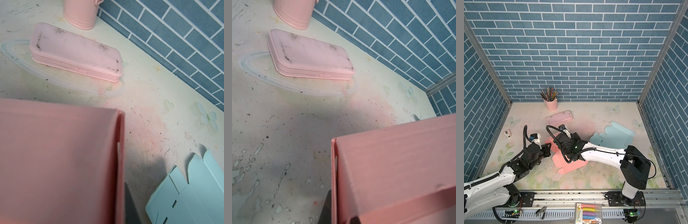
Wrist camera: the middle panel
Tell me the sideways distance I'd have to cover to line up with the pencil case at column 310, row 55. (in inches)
Left 2.1 inches
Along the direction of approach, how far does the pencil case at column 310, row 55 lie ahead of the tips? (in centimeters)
24.0 centimeters
